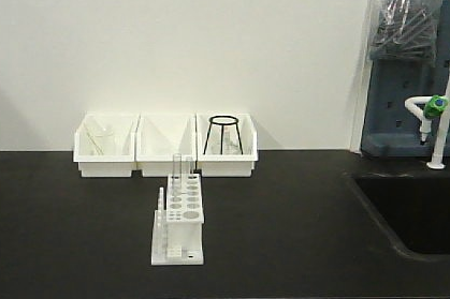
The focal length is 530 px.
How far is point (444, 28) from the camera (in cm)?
140.6
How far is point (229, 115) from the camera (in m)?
1.512
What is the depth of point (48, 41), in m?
1.444
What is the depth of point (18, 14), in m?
1.408
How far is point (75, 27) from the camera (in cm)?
142.7
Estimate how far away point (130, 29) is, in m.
1.427
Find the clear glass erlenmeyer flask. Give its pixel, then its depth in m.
(222, 139), 1.450 m
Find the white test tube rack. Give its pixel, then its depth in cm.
(176, 224), 97.6 cm
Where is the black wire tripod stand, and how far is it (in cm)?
(220, 120), 151.2 cm
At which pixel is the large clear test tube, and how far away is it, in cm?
(177, 181), 106.4 cm
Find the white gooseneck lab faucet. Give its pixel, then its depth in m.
(437, 107), 1.179 m
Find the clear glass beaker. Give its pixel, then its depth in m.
(103, 136), 1.517 m
